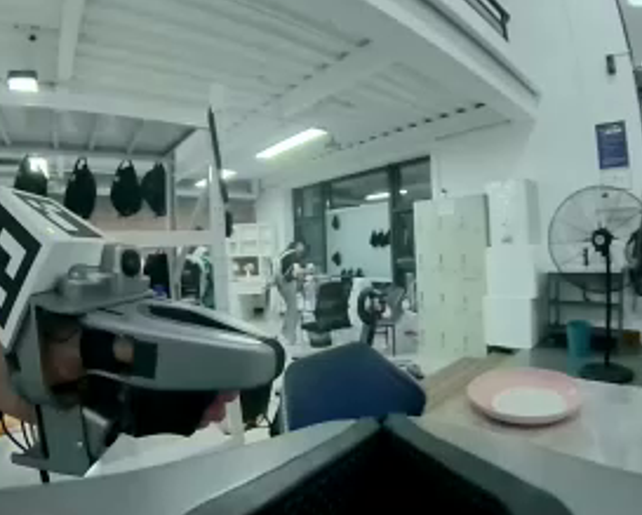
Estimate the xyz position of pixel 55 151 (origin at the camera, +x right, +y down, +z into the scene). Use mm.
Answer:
(-1167, -439, 1368)

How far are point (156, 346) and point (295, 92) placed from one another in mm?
3350

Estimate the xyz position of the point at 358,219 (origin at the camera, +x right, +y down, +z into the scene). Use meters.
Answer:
(0.595, -0.603, 5.645)

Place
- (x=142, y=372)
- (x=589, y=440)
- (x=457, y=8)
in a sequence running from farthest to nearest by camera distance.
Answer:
1. (x=457, y=8)
2. (x=589, y=440)
3. (x=142, y=372)

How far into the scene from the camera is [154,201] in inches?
64.92

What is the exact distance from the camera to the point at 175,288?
5.661 ft

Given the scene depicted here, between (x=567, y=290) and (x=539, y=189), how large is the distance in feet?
3.538

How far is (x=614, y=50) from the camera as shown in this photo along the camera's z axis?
2410mm

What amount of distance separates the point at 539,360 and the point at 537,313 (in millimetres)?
520

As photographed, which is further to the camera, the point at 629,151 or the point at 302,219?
the point at 302,219

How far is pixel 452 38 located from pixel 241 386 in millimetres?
2675

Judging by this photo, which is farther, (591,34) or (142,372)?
(591,34)

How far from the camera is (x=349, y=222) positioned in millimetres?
5814

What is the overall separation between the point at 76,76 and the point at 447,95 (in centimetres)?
348.4

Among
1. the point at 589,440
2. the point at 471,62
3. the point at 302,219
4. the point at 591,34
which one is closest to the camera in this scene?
the point at 589,440

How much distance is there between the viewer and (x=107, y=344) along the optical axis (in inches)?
6.75

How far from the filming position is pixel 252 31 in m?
2.224

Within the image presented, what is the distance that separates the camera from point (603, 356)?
240.6 centimetres

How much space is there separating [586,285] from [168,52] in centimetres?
407.2

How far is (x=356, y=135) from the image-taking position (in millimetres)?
4739

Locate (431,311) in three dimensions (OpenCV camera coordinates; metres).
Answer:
(1.249, 0.630, 3.895)

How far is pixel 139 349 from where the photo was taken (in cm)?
17.2

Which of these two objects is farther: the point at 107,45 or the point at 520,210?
the point at 520,210
